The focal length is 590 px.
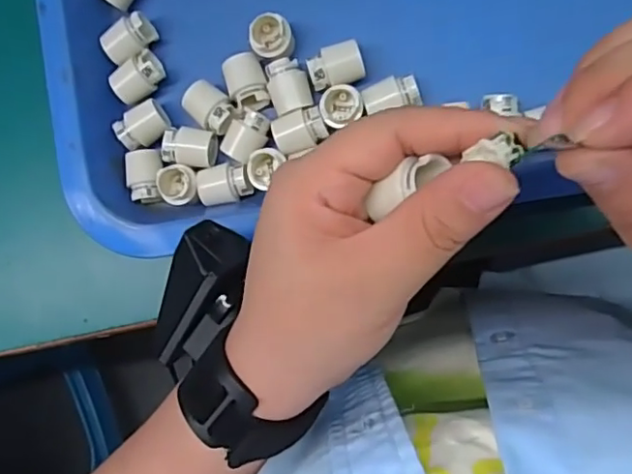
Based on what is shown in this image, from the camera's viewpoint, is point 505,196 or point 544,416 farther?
point 544,416

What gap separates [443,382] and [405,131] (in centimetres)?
16.5

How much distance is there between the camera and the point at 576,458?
19.6cm

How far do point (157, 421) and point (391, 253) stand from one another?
0.155 m

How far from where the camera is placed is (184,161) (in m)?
0.315

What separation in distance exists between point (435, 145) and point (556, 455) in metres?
0.109

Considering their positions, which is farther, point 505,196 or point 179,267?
point 179,267

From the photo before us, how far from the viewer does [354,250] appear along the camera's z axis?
18.6 cm

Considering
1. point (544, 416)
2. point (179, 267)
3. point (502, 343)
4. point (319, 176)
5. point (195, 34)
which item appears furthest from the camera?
point (195, 34)

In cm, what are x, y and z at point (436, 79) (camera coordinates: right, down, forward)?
(6.0, -7.9, 30.6)

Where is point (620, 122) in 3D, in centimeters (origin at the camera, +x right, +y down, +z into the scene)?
(7.0, -2.6, 14.3)

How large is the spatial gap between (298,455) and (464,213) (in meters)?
0.121

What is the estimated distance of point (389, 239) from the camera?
18.3 centimetres

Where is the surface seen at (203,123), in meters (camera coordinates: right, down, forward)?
(-0.060, -0.060, 0.312)

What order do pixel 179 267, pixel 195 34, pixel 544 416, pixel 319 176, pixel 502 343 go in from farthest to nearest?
1. pixel 195 34
2. pixel 502 343
3. pixel 179 267
4. pixel 544 416
5. pixel 319 176

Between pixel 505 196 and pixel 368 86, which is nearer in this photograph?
pixel 505 196

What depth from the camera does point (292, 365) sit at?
0.202 m

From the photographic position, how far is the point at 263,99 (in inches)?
12.14

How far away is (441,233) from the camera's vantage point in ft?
0.581

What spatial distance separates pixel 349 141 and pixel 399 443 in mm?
107

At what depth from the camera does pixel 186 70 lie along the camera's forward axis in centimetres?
33.2

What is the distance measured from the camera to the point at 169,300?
26.4 centimetres

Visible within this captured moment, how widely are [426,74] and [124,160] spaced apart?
0.167 m
